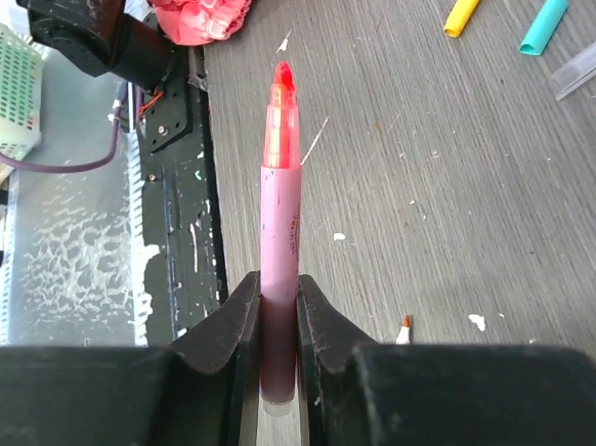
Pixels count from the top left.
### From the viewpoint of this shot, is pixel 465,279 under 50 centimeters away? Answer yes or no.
Yes

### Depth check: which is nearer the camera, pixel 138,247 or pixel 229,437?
Pixel 229,437

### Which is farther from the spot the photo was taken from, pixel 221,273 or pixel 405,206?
Pixel 221,273

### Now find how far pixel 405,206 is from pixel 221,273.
~17.6 centimeters

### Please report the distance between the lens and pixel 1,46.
~63.9 centimeters

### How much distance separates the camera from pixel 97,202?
~50.5 centimeters

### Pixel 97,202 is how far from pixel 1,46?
~36.9 centimeters

